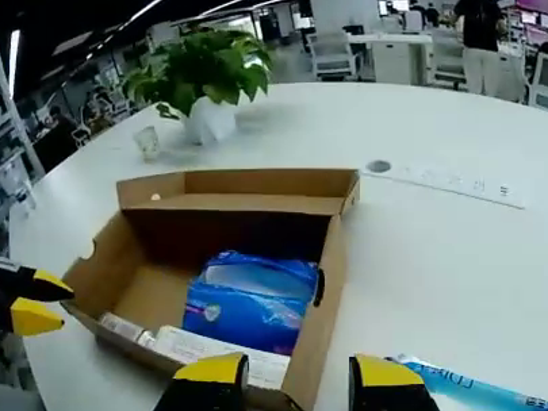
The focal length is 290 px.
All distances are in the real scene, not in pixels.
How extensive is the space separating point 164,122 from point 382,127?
898mm

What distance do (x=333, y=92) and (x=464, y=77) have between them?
2.301m

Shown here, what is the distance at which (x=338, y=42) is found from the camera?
2795mm

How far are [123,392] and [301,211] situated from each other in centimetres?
26.7

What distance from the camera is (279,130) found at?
0.689m

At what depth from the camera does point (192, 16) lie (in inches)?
193.33

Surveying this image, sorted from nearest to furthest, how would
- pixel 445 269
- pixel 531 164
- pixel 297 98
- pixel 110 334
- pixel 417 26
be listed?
pixel 110 334, pixel 445 269, pixel 531 164, pixel 297 98, pixel 417 26

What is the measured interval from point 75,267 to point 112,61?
20.330ft

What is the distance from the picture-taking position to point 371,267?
0.296 m

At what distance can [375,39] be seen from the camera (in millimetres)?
2519

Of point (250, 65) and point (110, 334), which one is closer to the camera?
point (110, 334)

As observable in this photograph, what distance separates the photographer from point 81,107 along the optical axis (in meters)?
4.535

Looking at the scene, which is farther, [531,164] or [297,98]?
[297,98]

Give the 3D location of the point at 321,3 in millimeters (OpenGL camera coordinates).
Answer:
(768, 3710, -4218)

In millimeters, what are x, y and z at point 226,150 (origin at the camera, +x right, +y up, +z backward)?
(-111, 129, -657)

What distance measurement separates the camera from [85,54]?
13.984ft

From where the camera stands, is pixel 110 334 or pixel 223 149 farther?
pixel 223 149

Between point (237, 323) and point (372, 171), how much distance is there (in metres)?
0.340

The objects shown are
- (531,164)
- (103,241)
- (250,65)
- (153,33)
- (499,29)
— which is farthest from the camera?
(153,33)

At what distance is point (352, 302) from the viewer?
26.5cm

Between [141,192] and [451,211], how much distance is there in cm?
44.0

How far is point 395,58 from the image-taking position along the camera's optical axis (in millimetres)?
2518

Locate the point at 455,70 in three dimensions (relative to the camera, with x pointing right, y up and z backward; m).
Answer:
(1.778, 1.401, -2.228)
